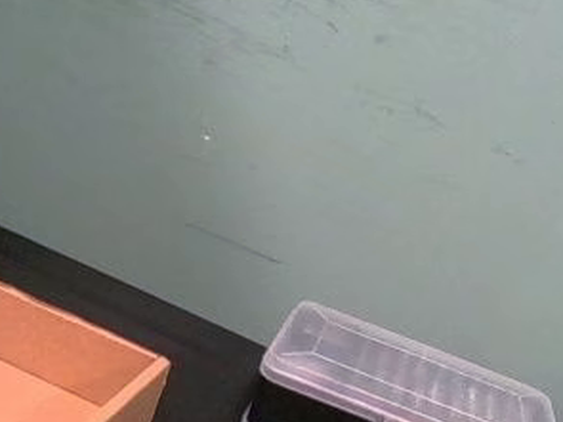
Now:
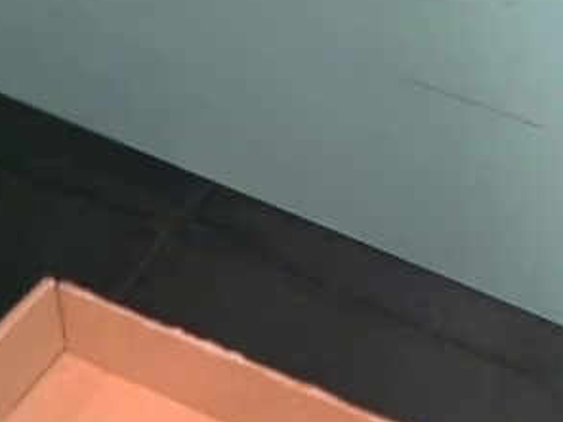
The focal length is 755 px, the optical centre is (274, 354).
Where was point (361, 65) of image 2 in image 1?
[145, 210]
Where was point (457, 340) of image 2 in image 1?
[153, 328]
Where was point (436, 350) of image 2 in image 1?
[134, 329]
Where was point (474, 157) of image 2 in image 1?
[231, 288]
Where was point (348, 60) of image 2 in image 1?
[135, 205]
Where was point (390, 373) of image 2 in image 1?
hidden
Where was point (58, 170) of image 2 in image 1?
out of view
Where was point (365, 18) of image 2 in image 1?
[149, 172]
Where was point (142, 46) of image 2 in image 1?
out of view
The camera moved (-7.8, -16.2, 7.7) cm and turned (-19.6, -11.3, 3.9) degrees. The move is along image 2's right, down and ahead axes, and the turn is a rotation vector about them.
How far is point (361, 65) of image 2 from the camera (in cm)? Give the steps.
Match in image 1: (145, 210)
Lens distortion: small
Without the rotation = (145, 210) rotated by (19.6, 11.3, -3.9) degrees = (269, -79)
Disparity in y = -79 − 65 = -144 px
Pixels from centre = -79 − 354 = -433 px
Depth = (focal length × move down − pixels from centre × move ahead) / disparity = (755 × (-16.2) − (-433) × 7.7) / (-144) = (-12231 − (-3334.1)) / (-144) = -8896.9 / (-144) = 61.8 cm
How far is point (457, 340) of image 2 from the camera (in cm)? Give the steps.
Match in image 1: (153, 328)
Lens distortion: small
Without the rotation = (153, 328) rotated by (19.6, 11.3, -3.9) degrees = (290, 61)
Disparity in y = 61 − 340 = -279 px
Pixels from centre = 61 − 354 = -293 px
Depth = (focal length × move down − pixels from centre × move ahead) / disparity = (755 × (-16.2) − (-293) × 7.7) / (-279) = (-12231 − (-2256.1)) / (-279) = -9974.9 / (-279) = 35.8 cm
